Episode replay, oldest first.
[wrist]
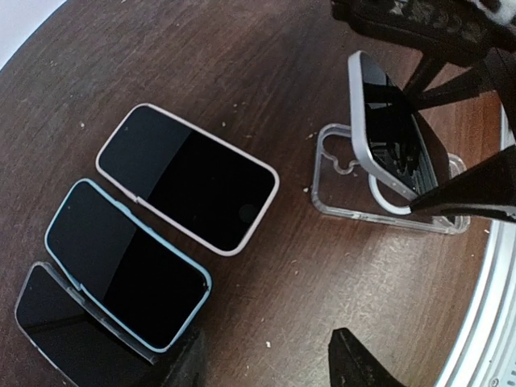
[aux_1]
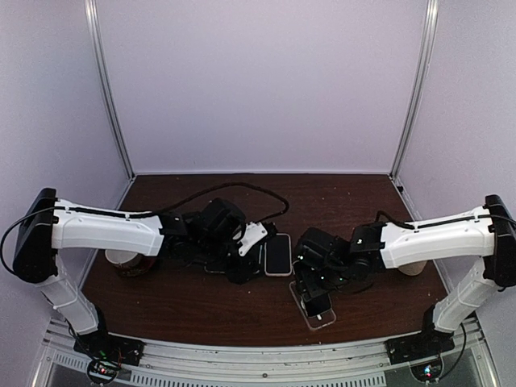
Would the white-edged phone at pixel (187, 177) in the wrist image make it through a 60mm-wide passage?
No
